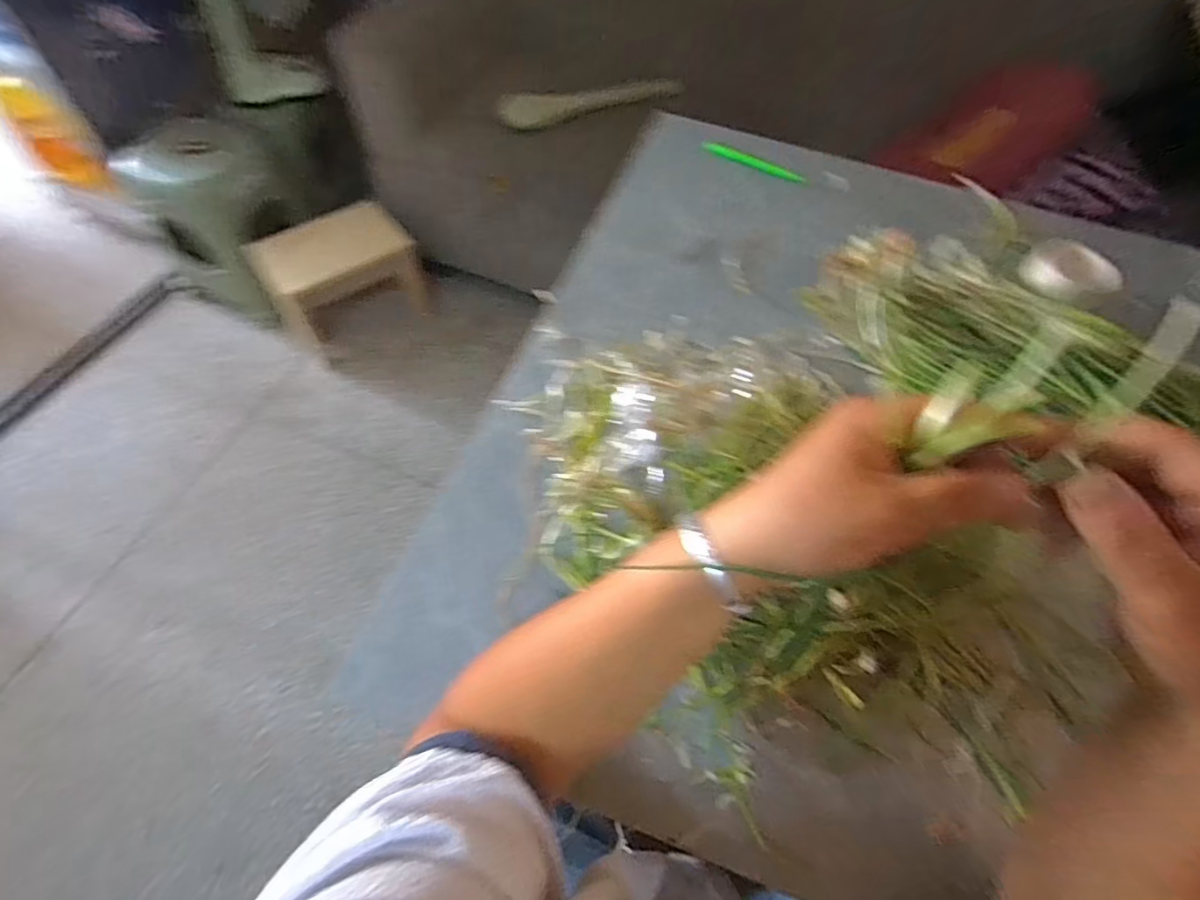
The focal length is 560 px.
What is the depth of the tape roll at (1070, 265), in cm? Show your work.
Edge pixels: (1018, 265), (1122, 277)
True span ≈ 11.3 cm
Apparent span = √((1122 − 1018)² + (277 − 265)²) = 105 px
Depth = focal length × true span ÷ apparent span = 560 × 11.3 ÷ 105 = 60.3 cm
